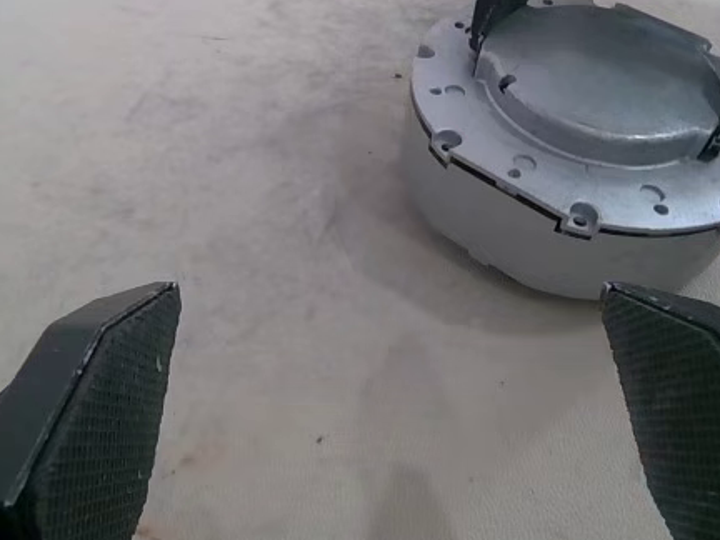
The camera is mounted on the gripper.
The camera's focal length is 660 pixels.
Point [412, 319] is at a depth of 16.0 cm.
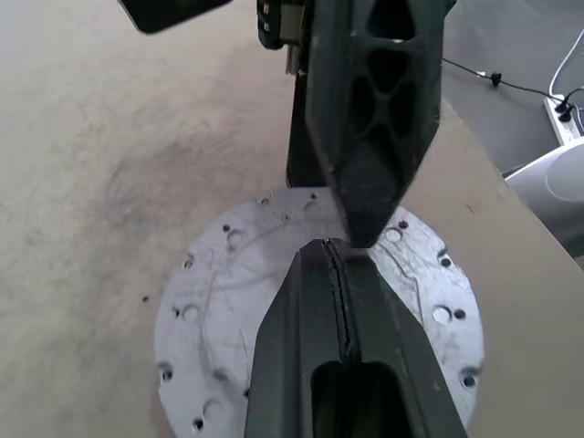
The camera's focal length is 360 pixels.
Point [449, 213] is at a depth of 15.3 cm.
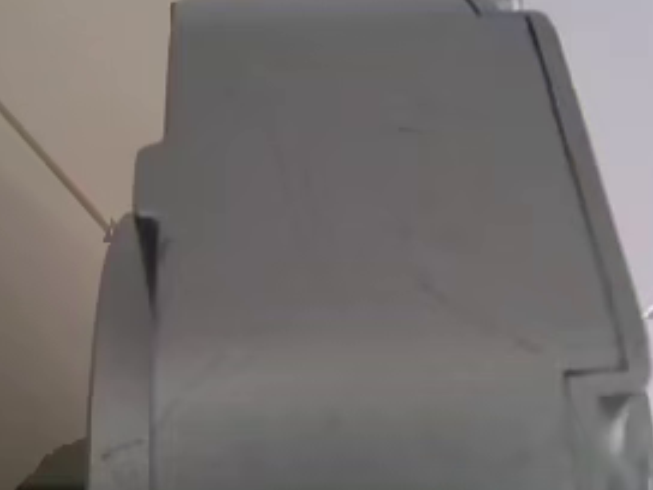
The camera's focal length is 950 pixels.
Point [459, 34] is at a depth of 8.8 cm.
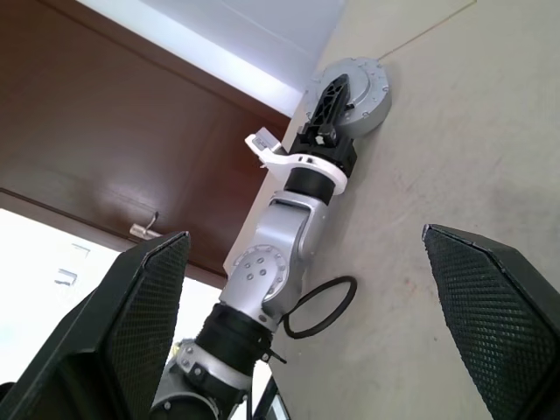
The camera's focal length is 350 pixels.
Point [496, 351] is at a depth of 7.1 cm.
